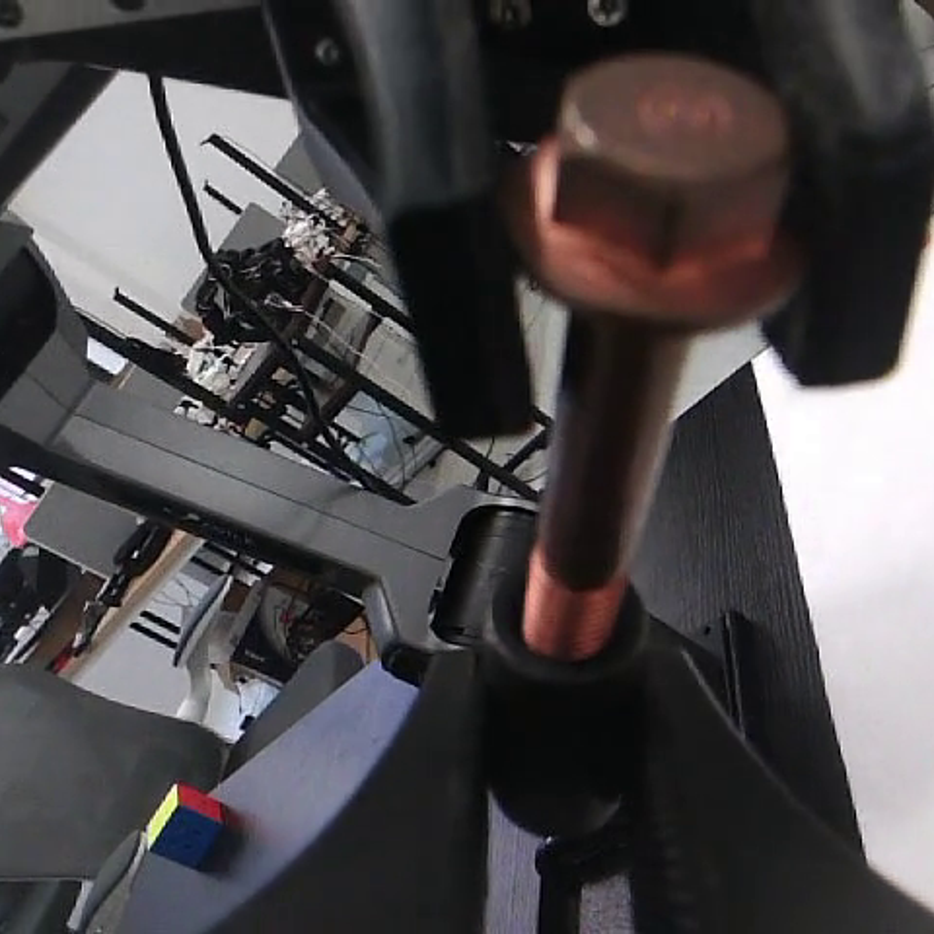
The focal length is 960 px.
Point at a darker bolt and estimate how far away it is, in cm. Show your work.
Position in the image: (672, 144)
Edges: (561, 155), (787, 167)
Span in pixels = √((787 − 561)² + (167 − 155)²) = 226 px
Actual span ≈ 1.4 cm
Distance from the camera = focal length × actual span / span in pixels = 960 × 1.4 / 226 = 5.9 cm
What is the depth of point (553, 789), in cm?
10.5
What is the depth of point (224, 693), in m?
3.084
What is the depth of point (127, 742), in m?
2.039
